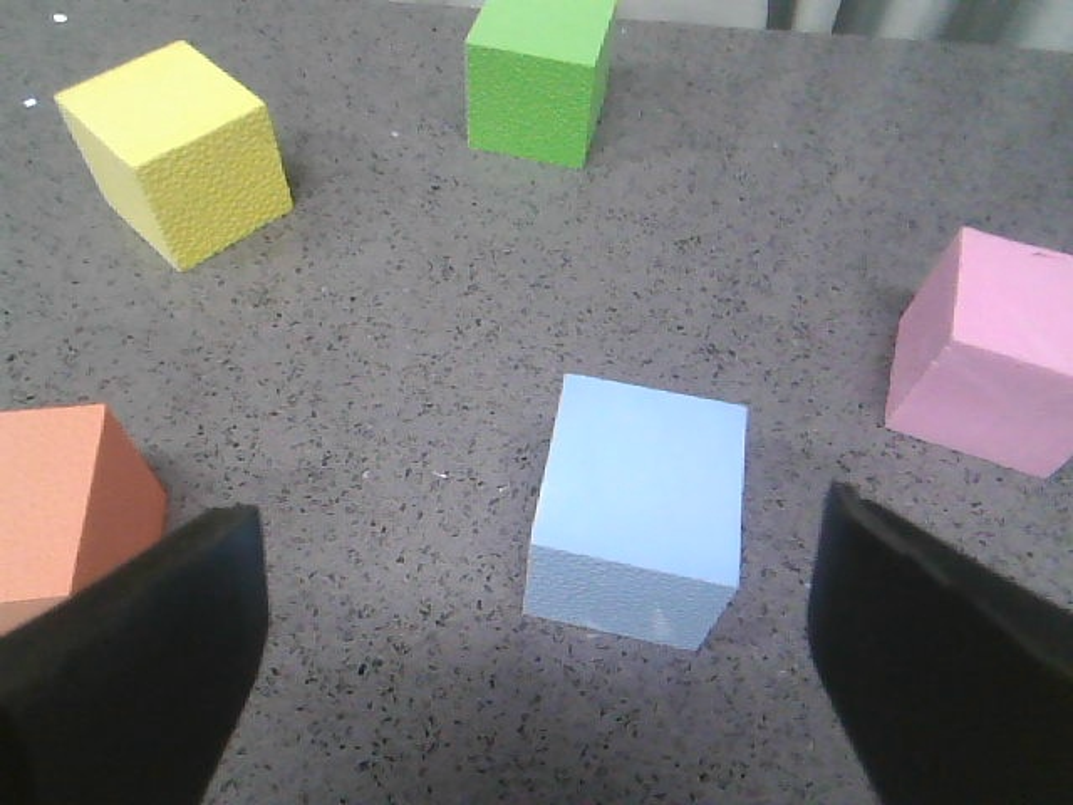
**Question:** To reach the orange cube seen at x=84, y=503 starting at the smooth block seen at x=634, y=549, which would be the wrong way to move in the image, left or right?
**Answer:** right

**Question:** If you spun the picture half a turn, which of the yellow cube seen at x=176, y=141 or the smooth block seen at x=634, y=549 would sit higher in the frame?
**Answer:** the smooth block

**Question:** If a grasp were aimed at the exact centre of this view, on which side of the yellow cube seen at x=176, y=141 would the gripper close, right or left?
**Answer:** right

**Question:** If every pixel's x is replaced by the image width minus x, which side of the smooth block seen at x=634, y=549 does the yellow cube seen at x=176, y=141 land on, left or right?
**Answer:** right

